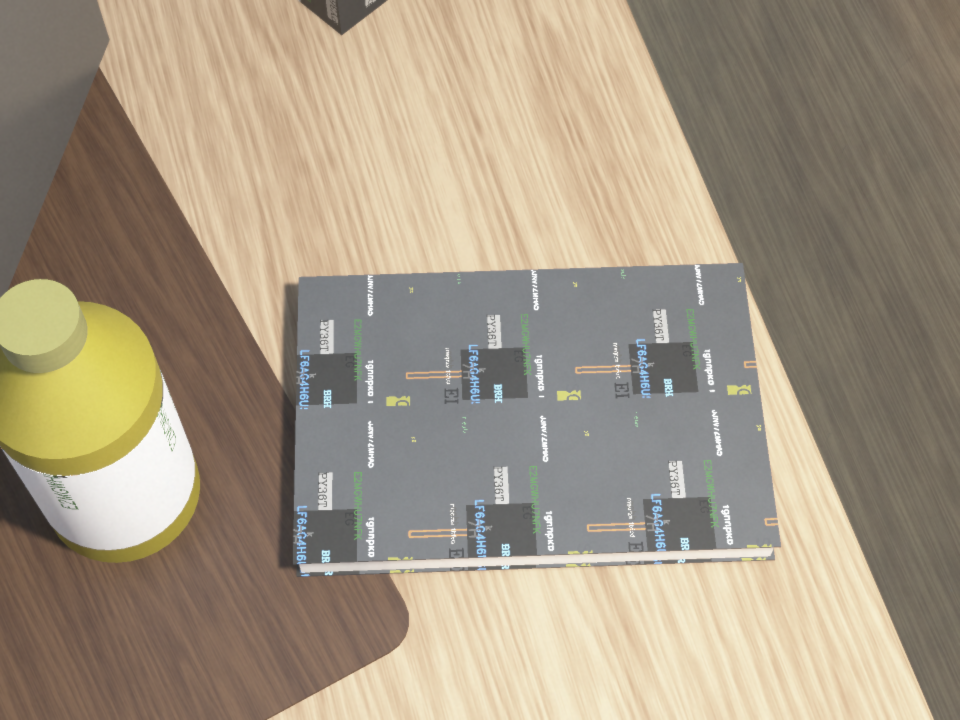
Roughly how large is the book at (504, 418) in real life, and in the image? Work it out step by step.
Actual size ≈ 19.9 cm
Edge pixels: (296, 426), (762, 410)
Size in the image = sqrt((762 - 296)^2 + (426 - 410)^2) = 466 px
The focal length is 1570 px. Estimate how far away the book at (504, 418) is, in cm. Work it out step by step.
Depth = focal length * actual size / size in the image = 1570 * 19.9 / 466 = 67.0 cm
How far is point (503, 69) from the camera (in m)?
0.78
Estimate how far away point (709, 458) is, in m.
0.66
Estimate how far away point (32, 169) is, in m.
0.72
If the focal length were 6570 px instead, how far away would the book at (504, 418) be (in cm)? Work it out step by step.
Depth = focal length * actual size / size in the image = 6570 * 19.9 / 466 = 280.6 cm
